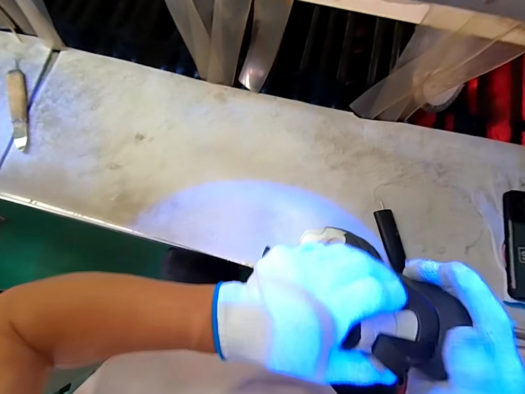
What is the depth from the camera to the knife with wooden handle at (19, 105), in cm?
52.5
